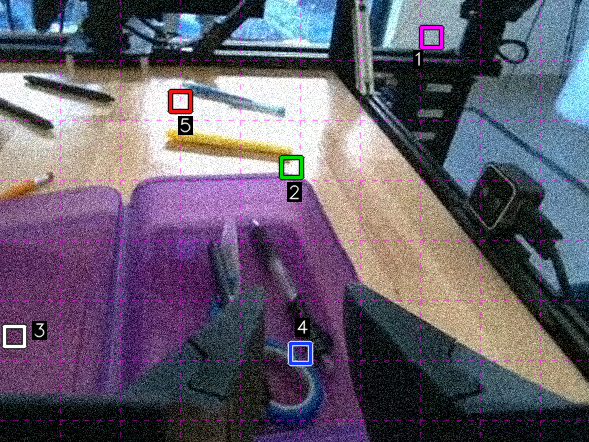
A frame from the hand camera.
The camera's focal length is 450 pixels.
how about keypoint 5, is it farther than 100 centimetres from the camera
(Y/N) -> N
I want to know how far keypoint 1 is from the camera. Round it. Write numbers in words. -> three hundred forty-seven centimetres
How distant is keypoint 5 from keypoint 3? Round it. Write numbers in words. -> thirty-nine centimetres
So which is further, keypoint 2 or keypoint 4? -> keypoint 2
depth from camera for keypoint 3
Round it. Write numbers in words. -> twenty-five centimetres
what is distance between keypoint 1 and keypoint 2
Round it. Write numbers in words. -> three hundred forty-four centimetres
